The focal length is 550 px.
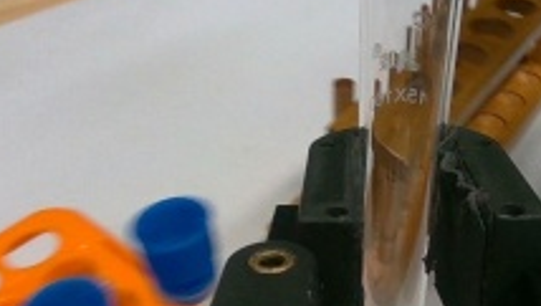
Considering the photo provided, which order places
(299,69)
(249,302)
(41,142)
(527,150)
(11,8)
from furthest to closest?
(11,8) > (299,69) > (41,142) > (527,150) > (249,302)

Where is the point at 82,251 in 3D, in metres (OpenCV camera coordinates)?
(-0.065, 0.035, 0.203)

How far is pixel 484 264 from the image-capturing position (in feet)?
0.232

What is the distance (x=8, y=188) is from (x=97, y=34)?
0.165 meters

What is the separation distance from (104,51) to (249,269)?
36.7cm

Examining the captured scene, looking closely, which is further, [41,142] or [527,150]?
[41,142]

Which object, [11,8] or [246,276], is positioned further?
[11,8]

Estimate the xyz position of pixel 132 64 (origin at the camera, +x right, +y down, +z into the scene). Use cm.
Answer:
(-9.3, -6.1, 39.5)

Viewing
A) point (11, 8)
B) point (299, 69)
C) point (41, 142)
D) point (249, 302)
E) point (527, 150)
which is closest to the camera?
point (249, 302)

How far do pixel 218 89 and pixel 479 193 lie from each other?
0.986ft

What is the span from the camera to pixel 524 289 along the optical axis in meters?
0.071

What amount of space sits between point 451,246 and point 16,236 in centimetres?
17.5

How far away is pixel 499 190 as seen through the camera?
0.075 meters

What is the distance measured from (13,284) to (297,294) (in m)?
0.158

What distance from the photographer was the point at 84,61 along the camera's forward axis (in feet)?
1.309

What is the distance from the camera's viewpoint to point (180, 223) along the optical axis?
11.6 cm

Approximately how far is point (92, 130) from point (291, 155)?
0.119m

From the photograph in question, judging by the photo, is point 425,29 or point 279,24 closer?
point 425,29

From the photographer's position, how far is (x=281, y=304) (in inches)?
2.50

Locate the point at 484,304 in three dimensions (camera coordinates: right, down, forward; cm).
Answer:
(2.9, 2.1, 7.2)

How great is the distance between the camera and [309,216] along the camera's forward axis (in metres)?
0.077

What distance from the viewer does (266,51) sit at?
0.403 meters

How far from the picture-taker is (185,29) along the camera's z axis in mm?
433
